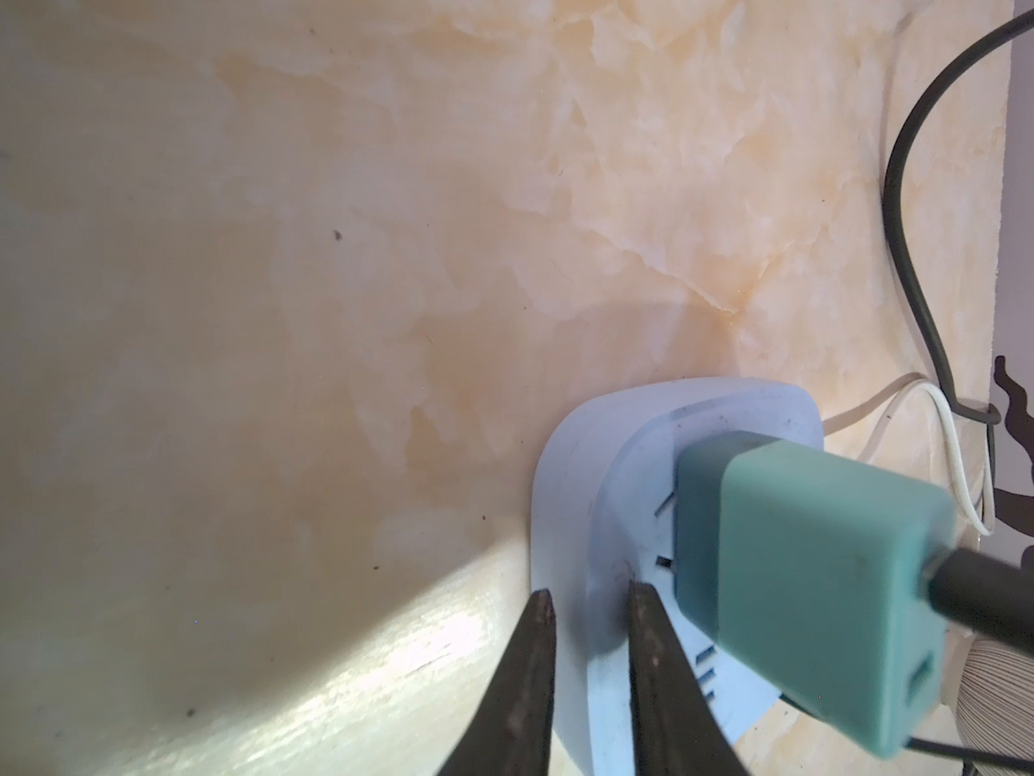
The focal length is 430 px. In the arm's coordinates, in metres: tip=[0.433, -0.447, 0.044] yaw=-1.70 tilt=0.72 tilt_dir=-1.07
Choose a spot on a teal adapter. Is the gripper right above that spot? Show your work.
Teal adapter: at (810, 537)
Going straight down, the gripper lands at: (583, 619)
Offset right in the picture ≈ 0.023 m
Offset up in the picture ≈ 0.024 m
Picture right, in the arm's axes = (cos(yaw), sin(yaw)) = (cos(-1.70), sin(-1.70)) = (-0.129, -0.992)
Picture up, in the arm's axes = (-sin(yaw), cos(yaw)) = (0.992, -0.129)
Move = offset right * picture right + offset up * picture up = 0.023 * (-0.129, -0.992) + 0.024 * (0.992, -0.129) = (0.021, -0.026) m
New position = tip + move = (0.433, -0.447) + (0.021, -0.026) = (0.454, -0.473) m
Distance to move = sqrt(0.021^2 + (-0.026)^2) = 0.033 m
Lined up (within 0.02 m)? 0.033 >= 0.02, so no
